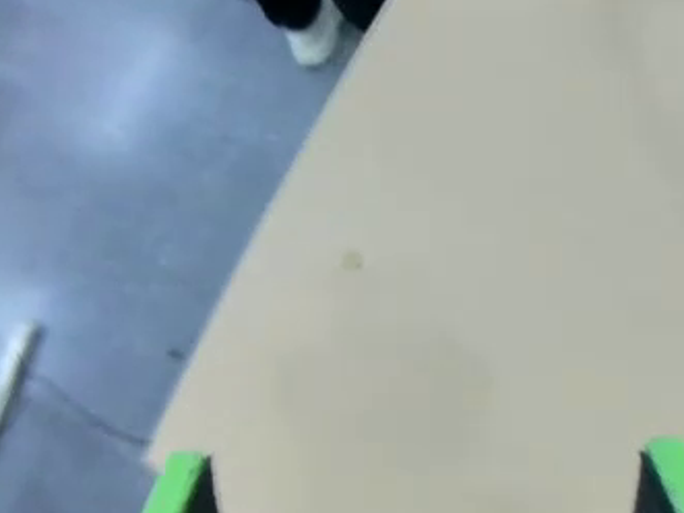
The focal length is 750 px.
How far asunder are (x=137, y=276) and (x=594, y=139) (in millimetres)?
1543

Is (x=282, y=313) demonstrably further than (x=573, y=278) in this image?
Yes

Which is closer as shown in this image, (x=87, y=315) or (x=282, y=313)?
(x=282, y=313)

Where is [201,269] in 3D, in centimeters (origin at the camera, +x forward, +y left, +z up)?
(182.9, 34.7, -3.3)

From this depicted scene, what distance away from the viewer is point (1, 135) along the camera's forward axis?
7.709ft

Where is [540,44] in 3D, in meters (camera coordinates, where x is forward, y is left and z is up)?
(0.605, -0.166, 0.181)

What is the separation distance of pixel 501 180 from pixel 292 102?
4.253 ft

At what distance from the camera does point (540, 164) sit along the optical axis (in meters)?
0.581

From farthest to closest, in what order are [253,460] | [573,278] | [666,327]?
[253,460] → [573,278] → [666,327]

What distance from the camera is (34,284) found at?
2.097m

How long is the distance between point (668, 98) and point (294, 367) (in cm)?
38.1

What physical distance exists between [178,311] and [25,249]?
0.659 meters

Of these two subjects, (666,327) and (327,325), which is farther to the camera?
(327,325)

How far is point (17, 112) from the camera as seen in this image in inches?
92.15

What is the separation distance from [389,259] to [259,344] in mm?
139

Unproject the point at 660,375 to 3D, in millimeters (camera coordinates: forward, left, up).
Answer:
(503, -228, -87)

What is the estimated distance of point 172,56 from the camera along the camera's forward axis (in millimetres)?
2055

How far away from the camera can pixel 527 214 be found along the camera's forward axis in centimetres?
57.5

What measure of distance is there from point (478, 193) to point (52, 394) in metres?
1.702

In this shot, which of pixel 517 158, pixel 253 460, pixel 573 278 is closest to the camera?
pixel 573 278

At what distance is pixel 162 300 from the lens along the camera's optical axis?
185.9 centimetres

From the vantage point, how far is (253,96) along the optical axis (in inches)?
74.19

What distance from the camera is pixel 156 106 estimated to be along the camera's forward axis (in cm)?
203.6
